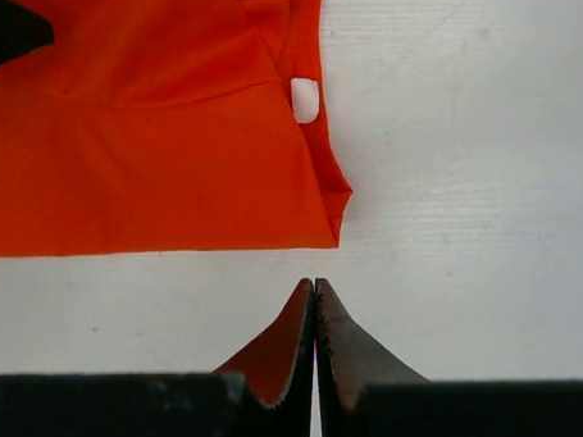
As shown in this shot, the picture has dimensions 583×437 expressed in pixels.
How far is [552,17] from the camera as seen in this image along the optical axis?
0.28 m

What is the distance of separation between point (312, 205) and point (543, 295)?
16.6 centimetres

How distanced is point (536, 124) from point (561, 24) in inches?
2.28

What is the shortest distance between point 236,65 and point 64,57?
9.9cm

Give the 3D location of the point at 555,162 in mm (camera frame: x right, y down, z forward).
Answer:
(162, -35, 299)

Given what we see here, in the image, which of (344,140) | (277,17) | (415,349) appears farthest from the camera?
(415,349)

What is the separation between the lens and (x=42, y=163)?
0.31m

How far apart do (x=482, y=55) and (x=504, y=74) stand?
0.02 meters

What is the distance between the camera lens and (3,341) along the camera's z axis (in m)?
0.37

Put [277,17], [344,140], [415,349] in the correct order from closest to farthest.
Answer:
[277,17]
[344,140]
[415,349]

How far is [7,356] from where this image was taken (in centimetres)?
36.9

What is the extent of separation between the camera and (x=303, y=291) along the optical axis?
0.456ft

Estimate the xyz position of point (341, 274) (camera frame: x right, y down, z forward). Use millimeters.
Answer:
(33, 37, 331)

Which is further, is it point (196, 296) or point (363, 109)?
point (196, 296)

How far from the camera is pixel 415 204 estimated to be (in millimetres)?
314

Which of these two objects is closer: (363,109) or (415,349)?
(363,109)

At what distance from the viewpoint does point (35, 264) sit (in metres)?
0.35

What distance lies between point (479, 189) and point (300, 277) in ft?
0.42

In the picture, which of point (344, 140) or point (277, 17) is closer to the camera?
point (277, 17)

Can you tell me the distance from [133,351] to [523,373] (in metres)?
0.27

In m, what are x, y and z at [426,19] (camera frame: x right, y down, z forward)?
(0.078, -0.115, 0.287)

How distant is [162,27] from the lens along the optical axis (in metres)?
0.28

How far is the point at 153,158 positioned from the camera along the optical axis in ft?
1.00
